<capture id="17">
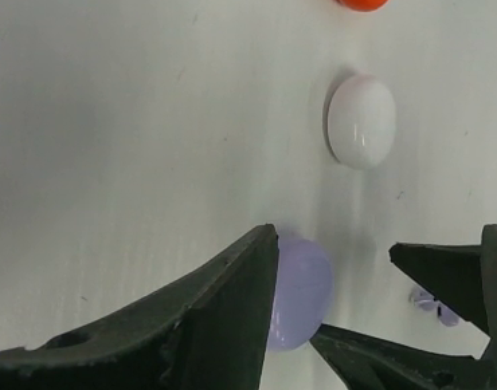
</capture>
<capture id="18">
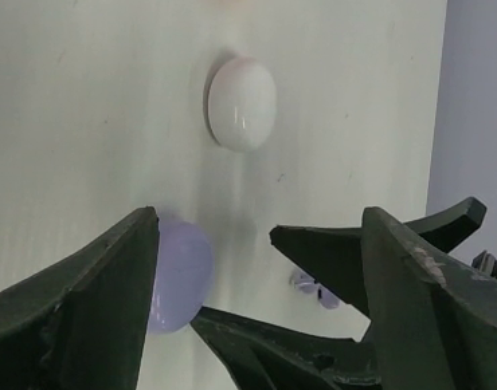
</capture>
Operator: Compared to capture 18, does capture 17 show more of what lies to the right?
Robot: No.
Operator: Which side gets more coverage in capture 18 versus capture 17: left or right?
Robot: Right.
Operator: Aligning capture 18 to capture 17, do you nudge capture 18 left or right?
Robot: Right.
